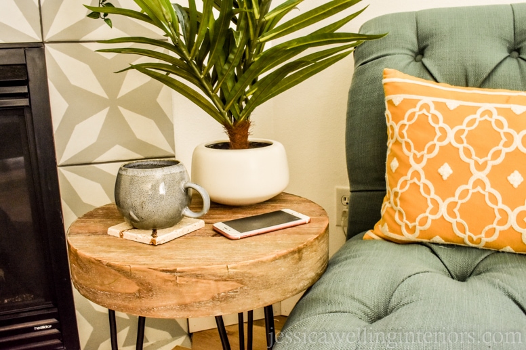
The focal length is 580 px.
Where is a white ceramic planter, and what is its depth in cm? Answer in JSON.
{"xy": [241, 172], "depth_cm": 85.7}
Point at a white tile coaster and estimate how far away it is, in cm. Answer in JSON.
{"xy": [156, 233], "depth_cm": 76.4}
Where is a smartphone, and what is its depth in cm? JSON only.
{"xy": [260, 223], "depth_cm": 79.9}
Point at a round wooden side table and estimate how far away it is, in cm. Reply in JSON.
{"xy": [198, 264], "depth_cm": 68.1}
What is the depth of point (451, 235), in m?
0.786
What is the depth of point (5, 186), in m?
1.077
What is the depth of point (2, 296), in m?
1.104
